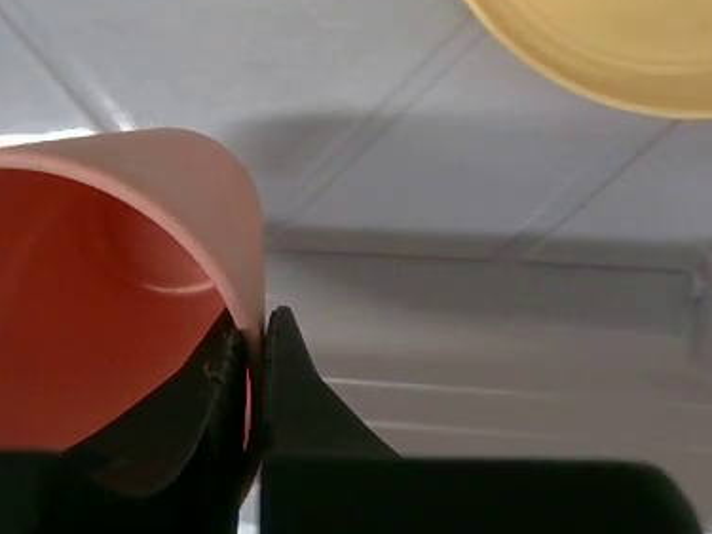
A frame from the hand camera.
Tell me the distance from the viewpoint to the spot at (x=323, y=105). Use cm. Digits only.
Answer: 30.4
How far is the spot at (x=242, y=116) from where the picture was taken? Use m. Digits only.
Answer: 0.307
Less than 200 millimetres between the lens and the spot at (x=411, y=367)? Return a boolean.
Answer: false
